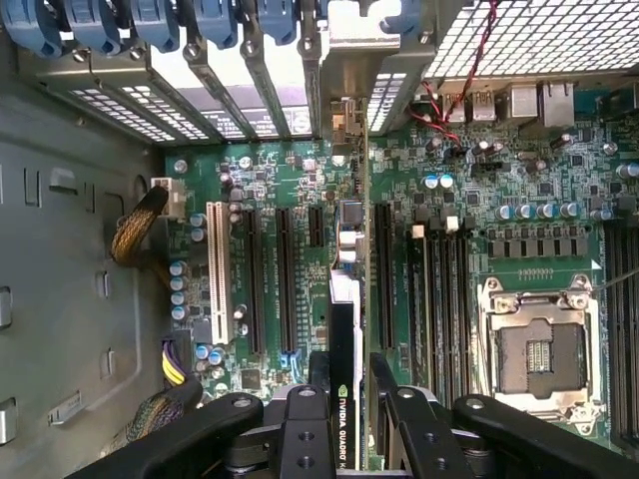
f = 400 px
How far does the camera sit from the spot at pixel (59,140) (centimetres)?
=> 16.2 cm.
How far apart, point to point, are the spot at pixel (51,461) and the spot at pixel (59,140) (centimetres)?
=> 12.8 cm.
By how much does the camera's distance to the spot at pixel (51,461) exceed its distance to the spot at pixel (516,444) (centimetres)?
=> 5.9 cm.
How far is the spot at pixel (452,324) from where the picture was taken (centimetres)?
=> 24.4 cm.
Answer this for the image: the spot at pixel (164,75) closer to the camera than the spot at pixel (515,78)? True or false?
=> True.
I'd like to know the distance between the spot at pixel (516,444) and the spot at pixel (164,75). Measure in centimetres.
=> 16.2 cm.
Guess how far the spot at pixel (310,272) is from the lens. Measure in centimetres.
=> 24.6 cm.
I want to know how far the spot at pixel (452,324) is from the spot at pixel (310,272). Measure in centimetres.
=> 9.4 cm.
